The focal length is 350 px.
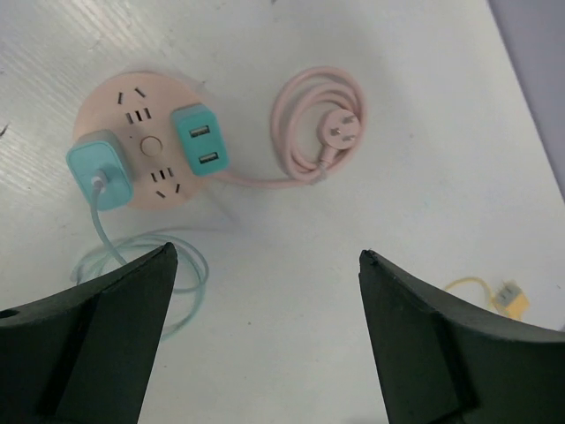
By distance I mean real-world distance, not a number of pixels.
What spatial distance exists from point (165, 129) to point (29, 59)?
98 mm

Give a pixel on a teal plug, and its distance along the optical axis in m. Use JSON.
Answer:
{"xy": [99, 167], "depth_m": 0.207}

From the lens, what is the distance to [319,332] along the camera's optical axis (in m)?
0.43

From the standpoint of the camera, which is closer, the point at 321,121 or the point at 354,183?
the point at 321,121

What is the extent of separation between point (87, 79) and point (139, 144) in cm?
6.0

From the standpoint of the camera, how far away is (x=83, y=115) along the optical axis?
232mm

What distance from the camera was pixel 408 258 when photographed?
0.44 meters

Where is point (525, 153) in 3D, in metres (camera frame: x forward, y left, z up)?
(0.455, -0.325, 0.081)

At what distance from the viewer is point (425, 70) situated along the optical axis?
0.35 meters

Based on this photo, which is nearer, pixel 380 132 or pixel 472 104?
pixel 380 132

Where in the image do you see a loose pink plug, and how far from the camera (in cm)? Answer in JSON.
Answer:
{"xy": [342, 131], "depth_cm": 32.7}

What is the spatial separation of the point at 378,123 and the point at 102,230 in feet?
0.91

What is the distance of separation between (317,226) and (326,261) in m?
0.05

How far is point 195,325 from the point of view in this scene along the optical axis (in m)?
0.36

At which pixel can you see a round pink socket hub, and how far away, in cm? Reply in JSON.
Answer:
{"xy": [142, 142], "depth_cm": 24.7}

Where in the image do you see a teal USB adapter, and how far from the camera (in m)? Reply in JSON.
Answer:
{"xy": [199, 140], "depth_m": 0.220}

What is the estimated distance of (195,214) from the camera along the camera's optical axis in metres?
0.31

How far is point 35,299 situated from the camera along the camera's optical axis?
28.7 centimetres

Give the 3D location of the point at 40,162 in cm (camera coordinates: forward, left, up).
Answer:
(25.4, 17.9, 3.8)

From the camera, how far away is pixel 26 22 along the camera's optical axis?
0.734 feet

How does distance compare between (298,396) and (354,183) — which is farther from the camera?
(298,396)
